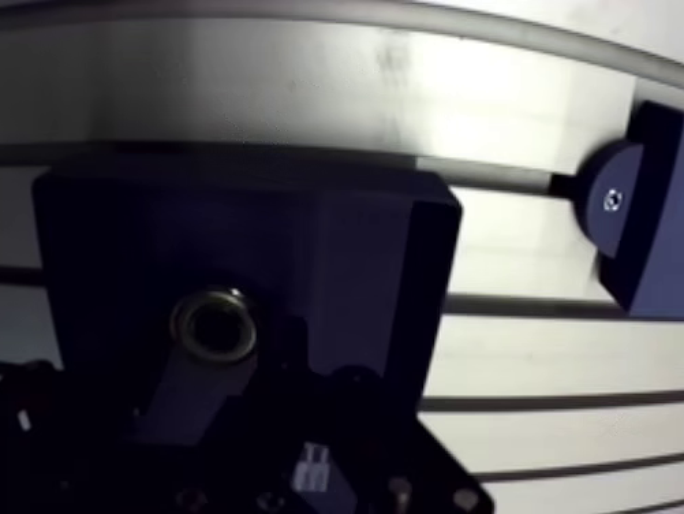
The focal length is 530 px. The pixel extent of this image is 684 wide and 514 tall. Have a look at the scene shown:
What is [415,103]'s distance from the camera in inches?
6.30

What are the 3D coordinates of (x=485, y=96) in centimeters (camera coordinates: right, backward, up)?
(4.7, -16.0, 5.2)

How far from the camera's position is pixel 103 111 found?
0.507 ft

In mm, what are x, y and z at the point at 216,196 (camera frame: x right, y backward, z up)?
(-40, -163, 20)

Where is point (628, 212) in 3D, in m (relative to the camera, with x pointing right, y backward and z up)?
(0.104, -0.169, 0.017)

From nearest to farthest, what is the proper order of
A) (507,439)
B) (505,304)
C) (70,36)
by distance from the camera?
1. (70,36)
2. (505,304)
3. (507,439)

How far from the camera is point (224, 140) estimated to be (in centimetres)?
16.2

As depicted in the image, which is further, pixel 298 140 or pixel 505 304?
pixel 505 304

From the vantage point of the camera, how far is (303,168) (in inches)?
6.18

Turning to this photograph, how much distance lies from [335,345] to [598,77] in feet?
0.442

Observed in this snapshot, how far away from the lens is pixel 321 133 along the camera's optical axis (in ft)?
0.534

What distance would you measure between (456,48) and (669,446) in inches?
9.76

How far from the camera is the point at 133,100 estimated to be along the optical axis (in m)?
0.154

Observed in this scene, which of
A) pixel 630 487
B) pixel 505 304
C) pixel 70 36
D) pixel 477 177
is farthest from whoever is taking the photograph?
pixel 630 487

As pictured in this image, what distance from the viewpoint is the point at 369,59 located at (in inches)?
6.04

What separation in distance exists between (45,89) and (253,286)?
0.100 meters

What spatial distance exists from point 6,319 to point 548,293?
8.74 inches

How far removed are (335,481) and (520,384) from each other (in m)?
0.094

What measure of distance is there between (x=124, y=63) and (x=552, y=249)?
16.3cm

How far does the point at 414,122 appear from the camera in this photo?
0.163 metres

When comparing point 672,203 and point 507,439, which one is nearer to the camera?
point 672,203

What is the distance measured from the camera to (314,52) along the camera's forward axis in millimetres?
152

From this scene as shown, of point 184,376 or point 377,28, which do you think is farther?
point 184,376
